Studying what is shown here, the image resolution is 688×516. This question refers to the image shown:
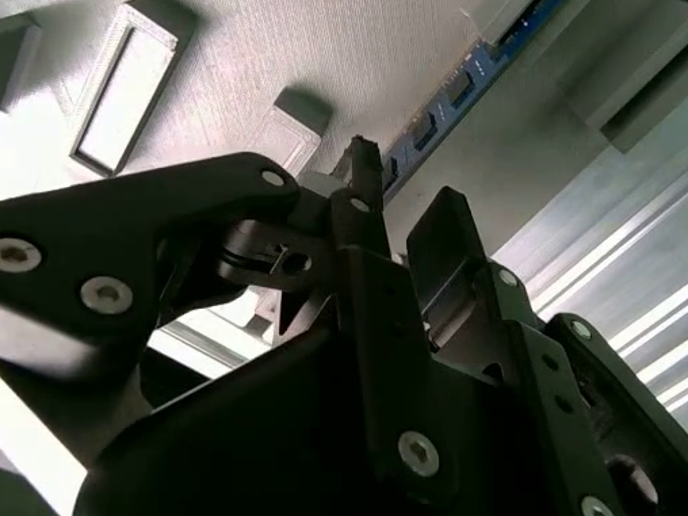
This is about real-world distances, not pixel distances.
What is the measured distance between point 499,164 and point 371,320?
0.334 ft

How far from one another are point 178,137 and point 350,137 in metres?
0.06

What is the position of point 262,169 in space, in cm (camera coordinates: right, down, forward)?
(-1.7, -1.9, 11.5)

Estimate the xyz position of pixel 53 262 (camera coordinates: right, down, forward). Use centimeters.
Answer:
(-3.9, 0.0, 7.3)

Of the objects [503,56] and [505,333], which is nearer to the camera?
[505,333]

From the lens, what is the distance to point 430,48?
0.15 meters

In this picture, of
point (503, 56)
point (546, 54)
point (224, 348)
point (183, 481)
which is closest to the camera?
point (183, 481)

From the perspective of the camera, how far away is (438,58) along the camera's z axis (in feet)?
0.49

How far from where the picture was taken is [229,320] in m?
0.23

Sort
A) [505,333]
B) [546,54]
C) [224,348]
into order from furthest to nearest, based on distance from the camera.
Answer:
[224,348]
[546,54]
[505,333]

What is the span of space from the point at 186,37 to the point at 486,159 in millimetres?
97

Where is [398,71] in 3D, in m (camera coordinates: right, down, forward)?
(0.016, -0.054, 0.153)

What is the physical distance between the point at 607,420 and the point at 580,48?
99mm

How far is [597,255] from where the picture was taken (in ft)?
0.62

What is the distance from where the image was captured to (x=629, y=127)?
0.13 meters

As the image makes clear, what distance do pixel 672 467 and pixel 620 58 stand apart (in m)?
0.10

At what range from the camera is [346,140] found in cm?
16.7

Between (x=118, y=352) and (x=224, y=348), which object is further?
(x=224, y=348)

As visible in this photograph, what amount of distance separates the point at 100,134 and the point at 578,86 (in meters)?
0.14

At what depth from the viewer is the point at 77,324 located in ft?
0.22

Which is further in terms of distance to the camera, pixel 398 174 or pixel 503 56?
pixel 398 174

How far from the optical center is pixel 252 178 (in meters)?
0.11

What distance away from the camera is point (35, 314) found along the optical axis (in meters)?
0.07
